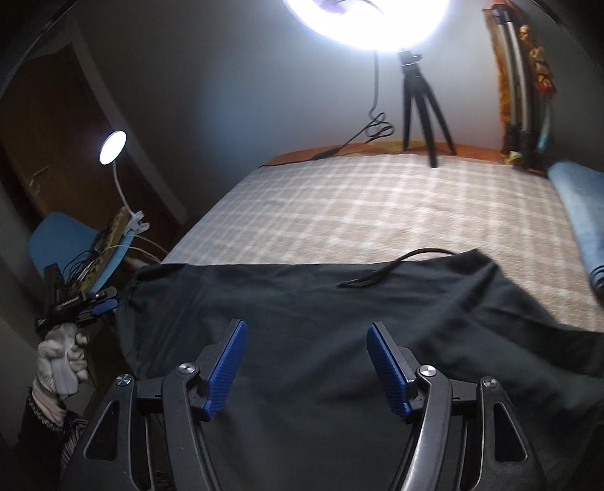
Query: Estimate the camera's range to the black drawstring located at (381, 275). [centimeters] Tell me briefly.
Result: The camera is separated from the black drawstring located at (381, 275) by 20.5 centimeters.
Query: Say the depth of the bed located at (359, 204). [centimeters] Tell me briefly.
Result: Looking through the camera, the bed located at (359, 204) is about 31.0 centimeters away.
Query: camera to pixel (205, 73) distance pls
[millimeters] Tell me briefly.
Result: The camera is separated from pixel (205, 73) by 481 millimeters.
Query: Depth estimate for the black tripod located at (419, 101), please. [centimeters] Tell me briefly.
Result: The estimated depth of the black tripod located at (419, 101) from the camera is 26.5 centimeters.
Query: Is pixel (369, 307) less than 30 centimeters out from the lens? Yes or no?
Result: yes
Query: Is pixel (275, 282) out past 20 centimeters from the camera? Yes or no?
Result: yes
